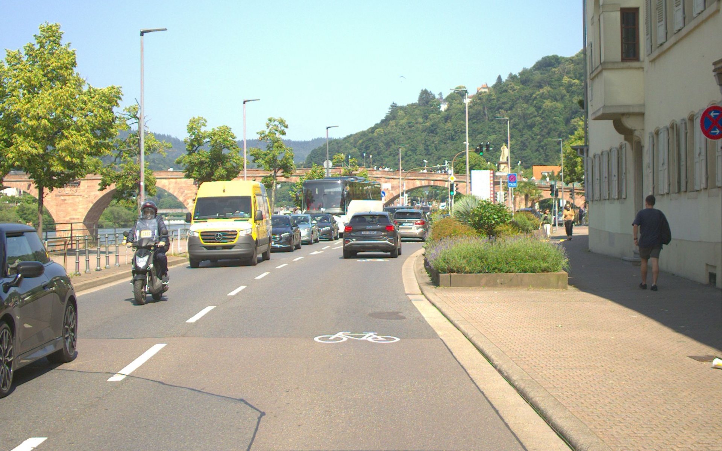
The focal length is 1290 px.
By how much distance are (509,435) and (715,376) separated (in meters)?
3.66

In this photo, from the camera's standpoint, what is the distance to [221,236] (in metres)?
37.6

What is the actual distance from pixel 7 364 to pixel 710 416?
550 centimetres

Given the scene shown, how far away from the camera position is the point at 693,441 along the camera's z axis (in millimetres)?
8272

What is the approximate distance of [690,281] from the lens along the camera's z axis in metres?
25.6

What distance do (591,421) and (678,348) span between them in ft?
17.6

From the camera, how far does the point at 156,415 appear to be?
31.2 feet

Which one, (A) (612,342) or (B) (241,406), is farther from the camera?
(A) (612,342)

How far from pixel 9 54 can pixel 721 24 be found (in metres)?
26.7

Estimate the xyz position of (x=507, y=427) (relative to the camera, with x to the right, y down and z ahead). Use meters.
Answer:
(1.05, 1.45, 9.10)

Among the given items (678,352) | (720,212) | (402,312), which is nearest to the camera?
(678,352)

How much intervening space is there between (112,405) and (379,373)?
2.96 metres

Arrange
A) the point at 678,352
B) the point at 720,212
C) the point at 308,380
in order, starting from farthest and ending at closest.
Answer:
the point at 720,212
the point at 678,352
the point at 308,380

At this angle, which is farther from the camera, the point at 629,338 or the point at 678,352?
the point at 629,338

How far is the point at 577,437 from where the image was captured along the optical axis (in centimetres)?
843

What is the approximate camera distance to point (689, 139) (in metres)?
26.7

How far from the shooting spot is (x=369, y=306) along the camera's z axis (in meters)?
20.6

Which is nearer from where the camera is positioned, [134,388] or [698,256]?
[134,388]

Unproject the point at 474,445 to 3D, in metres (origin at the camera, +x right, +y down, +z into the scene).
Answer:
(0.75, 1.45, 8.38)

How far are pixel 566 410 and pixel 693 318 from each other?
8568mm

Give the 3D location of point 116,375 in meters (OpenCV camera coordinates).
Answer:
(-2.16, 1.37, 11.51)

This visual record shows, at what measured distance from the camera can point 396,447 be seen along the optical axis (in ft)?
27.3

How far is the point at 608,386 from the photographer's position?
10850 millimetres
